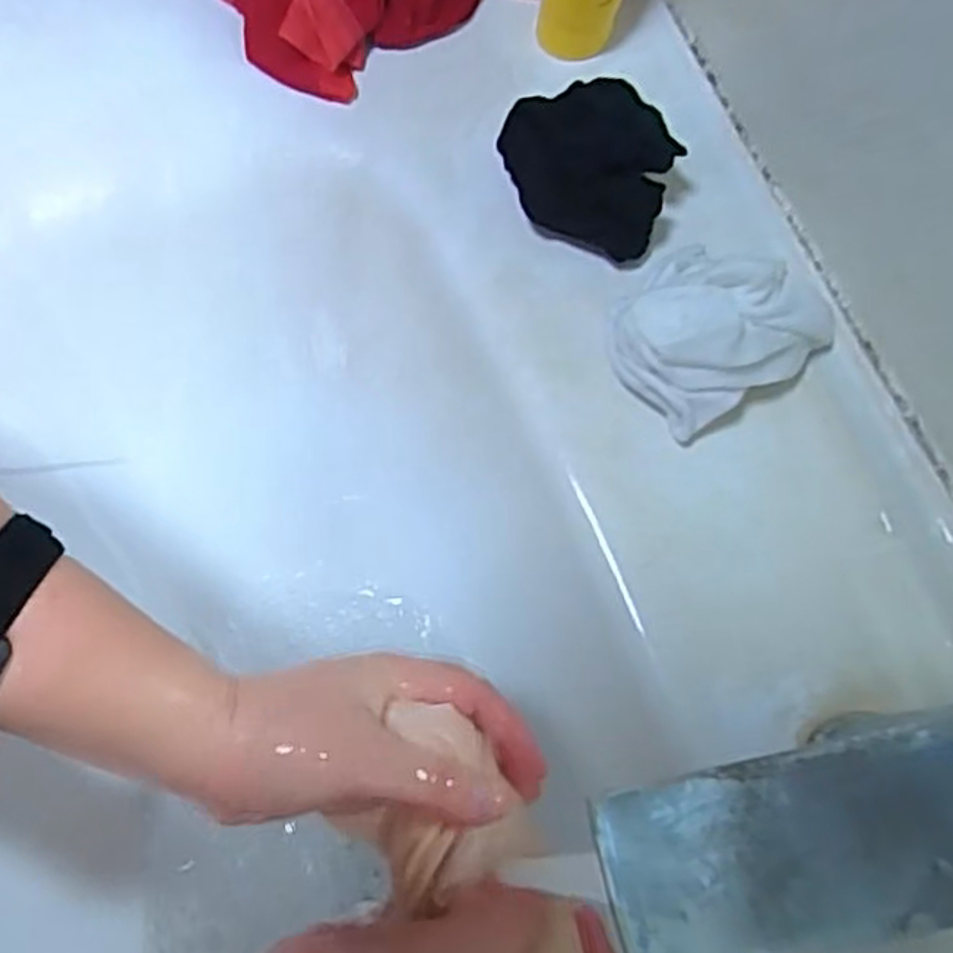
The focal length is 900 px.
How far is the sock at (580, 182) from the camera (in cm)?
40.9
